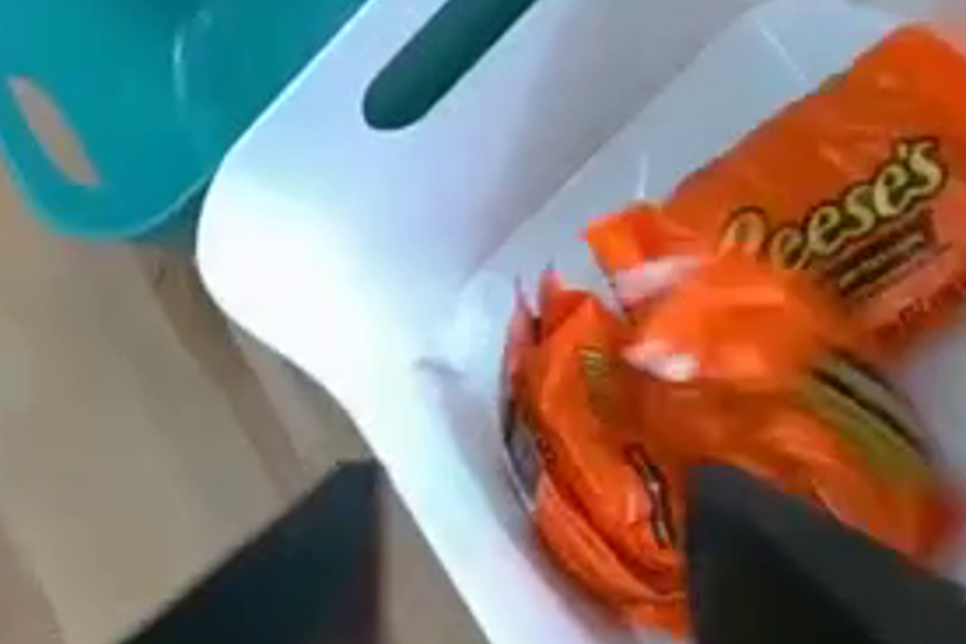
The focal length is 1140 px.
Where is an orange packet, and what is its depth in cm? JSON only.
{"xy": [859, 190], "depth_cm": 21.2}
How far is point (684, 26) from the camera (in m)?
0.24
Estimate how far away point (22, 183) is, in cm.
25.2
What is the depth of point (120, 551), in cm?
32.0
